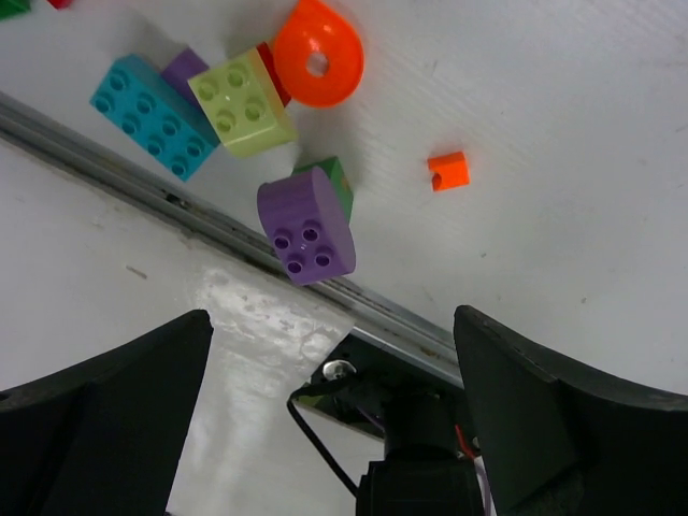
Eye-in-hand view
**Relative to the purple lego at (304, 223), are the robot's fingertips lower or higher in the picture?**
In the picture, the robot's fingertips appear lower than the purple lego at (304, 223).

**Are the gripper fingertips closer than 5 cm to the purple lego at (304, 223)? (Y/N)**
N

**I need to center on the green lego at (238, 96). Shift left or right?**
Pretty sure it's left.

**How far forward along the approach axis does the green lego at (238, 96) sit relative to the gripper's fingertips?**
I'd say 10.5 cm.

